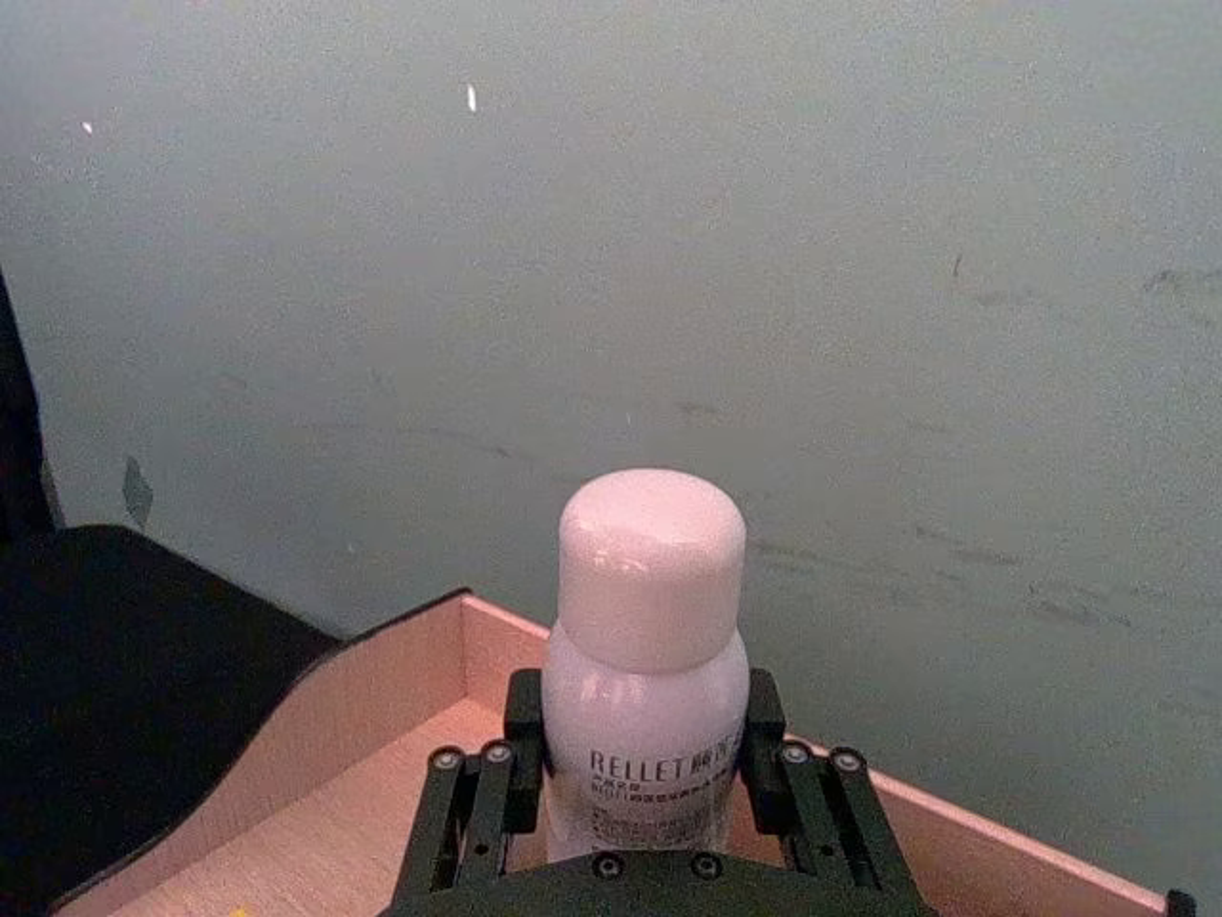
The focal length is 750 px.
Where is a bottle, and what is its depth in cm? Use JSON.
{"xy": [646, 677], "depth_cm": 13.1}
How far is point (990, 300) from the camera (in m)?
0.263
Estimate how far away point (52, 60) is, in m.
0.618
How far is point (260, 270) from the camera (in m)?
0.520
